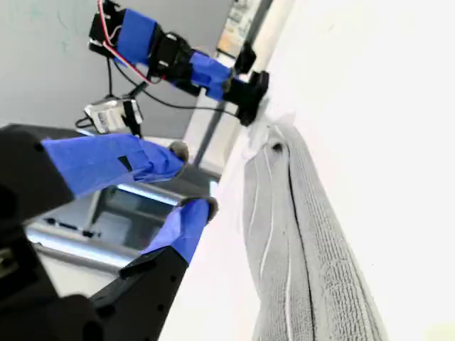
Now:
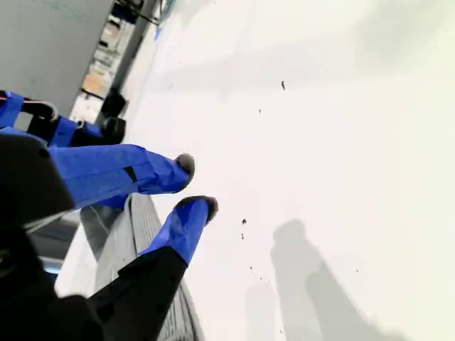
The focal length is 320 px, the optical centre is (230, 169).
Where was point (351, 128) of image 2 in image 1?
out of view
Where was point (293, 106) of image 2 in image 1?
out of view
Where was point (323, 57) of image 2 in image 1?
out of view
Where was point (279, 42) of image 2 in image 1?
out of view
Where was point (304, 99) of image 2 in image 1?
out of view
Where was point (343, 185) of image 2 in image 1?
out of view
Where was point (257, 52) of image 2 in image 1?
out of view
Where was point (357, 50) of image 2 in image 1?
out of view
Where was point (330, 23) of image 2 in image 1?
out of view
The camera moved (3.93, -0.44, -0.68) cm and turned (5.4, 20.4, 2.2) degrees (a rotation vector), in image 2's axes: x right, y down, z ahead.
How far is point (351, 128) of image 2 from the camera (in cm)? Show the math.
In image 1: out of view, so can't triangulate
Estimated depth ≈ 11.6 cm
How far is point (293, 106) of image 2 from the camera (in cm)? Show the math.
In image 1: out of view, so can't triangulate
Estimated depth ≈ 14.9 cm
